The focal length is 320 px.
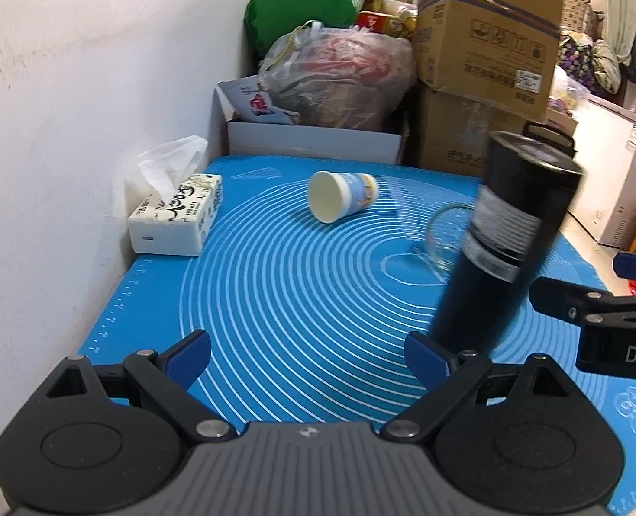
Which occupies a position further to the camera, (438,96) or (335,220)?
(438,96)

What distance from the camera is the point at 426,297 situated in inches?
13.15

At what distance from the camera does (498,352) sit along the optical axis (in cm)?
27.2

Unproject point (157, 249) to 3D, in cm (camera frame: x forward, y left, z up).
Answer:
(34.9, 18.9, 1.0)

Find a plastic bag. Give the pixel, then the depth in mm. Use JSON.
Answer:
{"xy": [338, 79], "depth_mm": 611}

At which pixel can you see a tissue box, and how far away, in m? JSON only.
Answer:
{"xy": [178, 216], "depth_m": 0.332}

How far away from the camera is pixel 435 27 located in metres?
0.502

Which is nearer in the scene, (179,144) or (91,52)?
(91,52)

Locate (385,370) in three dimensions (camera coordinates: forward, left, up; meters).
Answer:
(0.258, -0.057, -0.095)

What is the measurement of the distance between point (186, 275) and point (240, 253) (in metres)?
0.069

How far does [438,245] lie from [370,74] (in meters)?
0.440

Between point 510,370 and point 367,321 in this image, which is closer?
point 510,370

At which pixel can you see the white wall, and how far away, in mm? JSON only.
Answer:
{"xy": [48, 149], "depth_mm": 196}

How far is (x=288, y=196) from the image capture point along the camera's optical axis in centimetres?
49.5

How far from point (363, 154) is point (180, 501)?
657 millimetres

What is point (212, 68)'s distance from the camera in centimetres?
53.6

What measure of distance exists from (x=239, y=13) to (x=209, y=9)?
209mm

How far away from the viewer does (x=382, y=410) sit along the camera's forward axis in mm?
227

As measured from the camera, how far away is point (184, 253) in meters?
0.355

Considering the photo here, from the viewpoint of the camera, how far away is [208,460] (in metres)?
0.049

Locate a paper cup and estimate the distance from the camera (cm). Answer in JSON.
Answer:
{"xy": [343, 195], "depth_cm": 40.0}
